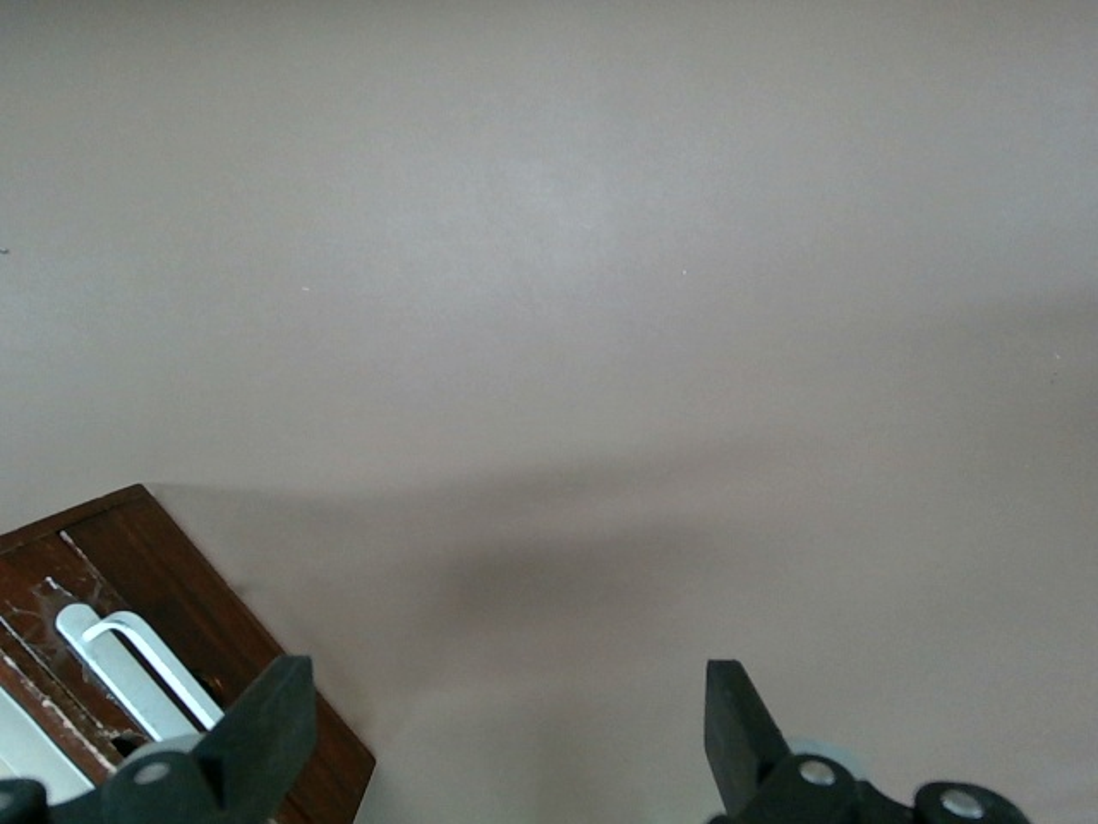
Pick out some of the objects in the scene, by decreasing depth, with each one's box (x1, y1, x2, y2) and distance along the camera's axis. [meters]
brown wooden drawer: [0, 486, 374, 824], 0.534 m
white handle: [55, 604, 223, 742], 0.451 m

